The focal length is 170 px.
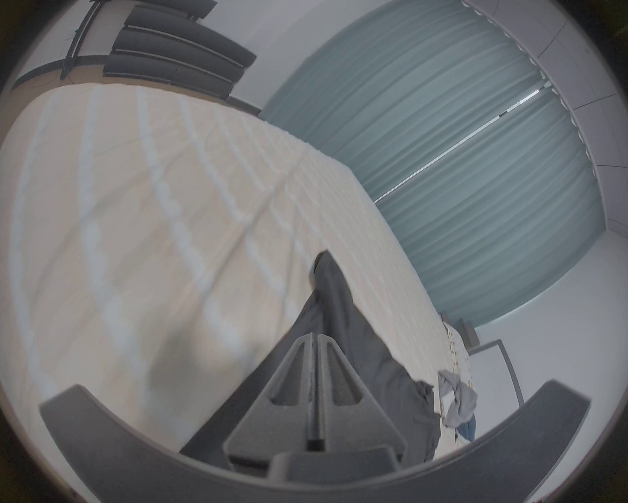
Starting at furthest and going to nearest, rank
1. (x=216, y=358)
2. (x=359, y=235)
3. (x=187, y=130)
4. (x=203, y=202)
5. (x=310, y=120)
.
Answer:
(x=310, y=120), (x=359, y=235), (x=187, y=130), (x=203, y=202), (x=216, y=358)

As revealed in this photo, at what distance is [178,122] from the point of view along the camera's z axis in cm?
17.6

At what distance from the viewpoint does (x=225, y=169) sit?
21.6 centimetres

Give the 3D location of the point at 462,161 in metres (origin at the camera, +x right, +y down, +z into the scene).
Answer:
(1.170, -0.710, 0.987)

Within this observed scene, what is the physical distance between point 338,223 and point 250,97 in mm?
2022

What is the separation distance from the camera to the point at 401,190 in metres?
1.282

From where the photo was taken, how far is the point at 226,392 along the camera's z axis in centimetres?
9.5

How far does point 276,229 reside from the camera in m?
0.236

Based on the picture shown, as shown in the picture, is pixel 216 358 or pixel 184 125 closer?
pixel 216 358

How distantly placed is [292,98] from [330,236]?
1.961 metres

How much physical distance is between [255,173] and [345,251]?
9.27 inches

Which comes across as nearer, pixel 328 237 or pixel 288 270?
pixel 288 270

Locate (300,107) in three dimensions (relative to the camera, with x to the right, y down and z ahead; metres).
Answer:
(-0.138, -1.492, 1.447)

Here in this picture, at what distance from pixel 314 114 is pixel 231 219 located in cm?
179.9

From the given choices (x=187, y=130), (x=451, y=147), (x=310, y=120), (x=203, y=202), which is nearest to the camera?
(x=203, y=202)

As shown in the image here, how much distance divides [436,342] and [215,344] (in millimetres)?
985

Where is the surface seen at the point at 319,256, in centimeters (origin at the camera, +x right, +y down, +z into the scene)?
(0.8, 0.8, 26.7)

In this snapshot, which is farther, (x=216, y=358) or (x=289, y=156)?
(x=289, y=156)

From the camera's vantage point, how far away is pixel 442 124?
96.3cm

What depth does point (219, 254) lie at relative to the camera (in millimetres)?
153

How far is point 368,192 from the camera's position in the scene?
1.404 metres

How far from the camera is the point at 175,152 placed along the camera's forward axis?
0.520ft

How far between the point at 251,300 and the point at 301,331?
6.2cm
